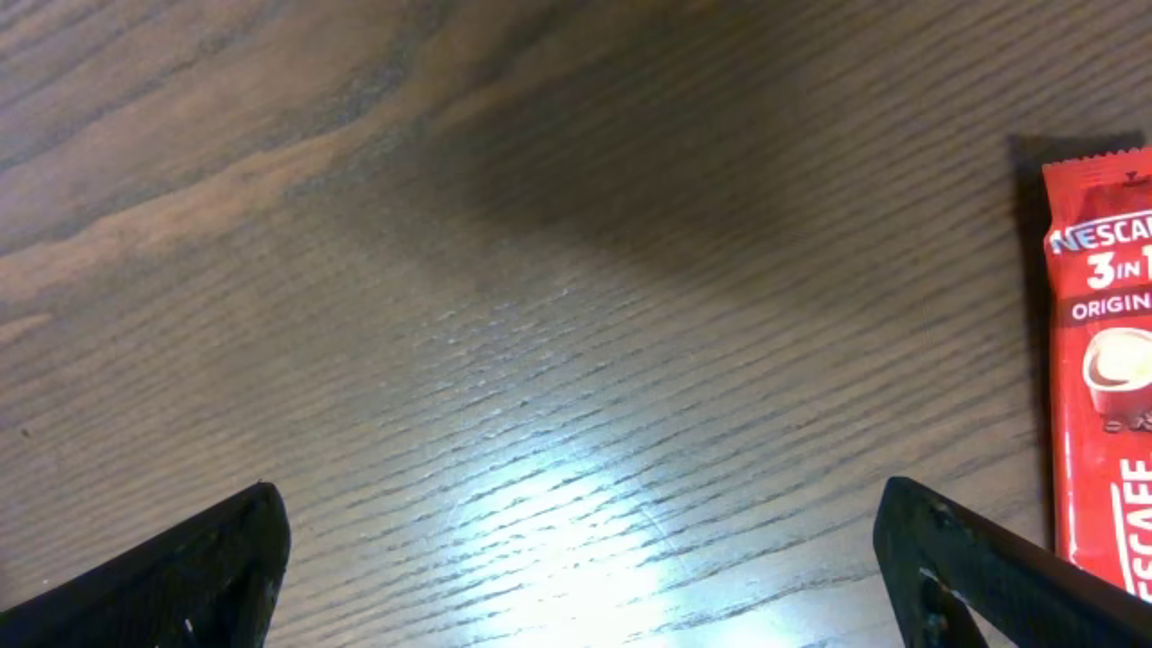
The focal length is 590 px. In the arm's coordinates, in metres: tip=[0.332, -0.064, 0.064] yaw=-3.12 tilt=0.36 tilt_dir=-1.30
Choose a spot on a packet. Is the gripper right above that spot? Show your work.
Packet: at (1098, 242)
Going straight down, the gripper lands at: (595, 421)
Offset right in the picture ≈ 0.122 m
Offset up in the picture ≈ 0.050 m
Picture right, in the arm's axes = (cos(yaw), sin(yaw)) = (cos(-3.12), sin(-3.12)) = (-1.000, -0.022)
Picture up, in the arm's axes = (-sin(yaw), cos(yaw)) = (0.022, -1.000)
Move = offset right × picture right + offset up × picture up = 0.122 × (-1.000, -0.022) + 0.050 × (0.022, -1.000) = (-0.121, -0.053) m
Goal = tip + move = (0.332, -0.064) + (-0.121, -0.053) = (0.211, -0.117) m
Length of the move = √((-0.121)² + (-0.053)²) = 0.132 m
Lined up (within 0.02 m)? 0.132 ≥ 0.02, so no
